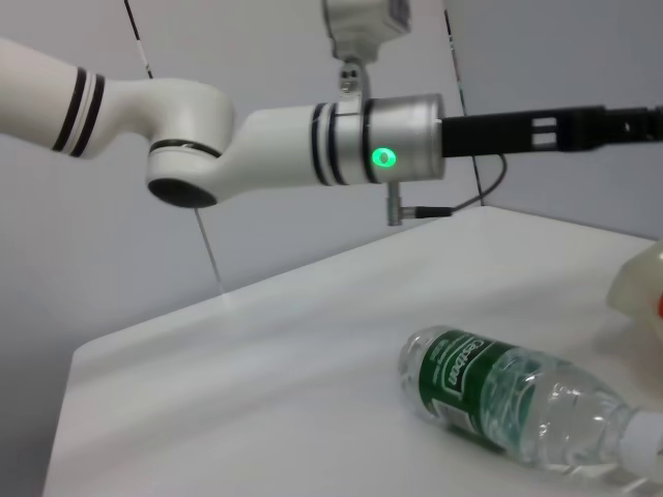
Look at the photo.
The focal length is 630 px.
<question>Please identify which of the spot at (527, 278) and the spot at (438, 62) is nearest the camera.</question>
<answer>spot at (527, 278)</answer>
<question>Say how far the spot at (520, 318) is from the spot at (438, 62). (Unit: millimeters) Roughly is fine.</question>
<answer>455</answer>
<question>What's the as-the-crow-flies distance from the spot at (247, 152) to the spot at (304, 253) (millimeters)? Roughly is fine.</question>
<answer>458</answer>
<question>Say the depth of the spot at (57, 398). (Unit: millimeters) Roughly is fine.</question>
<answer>819</answer>
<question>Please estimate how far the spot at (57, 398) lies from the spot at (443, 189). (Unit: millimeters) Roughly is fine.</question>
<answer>599</answer>
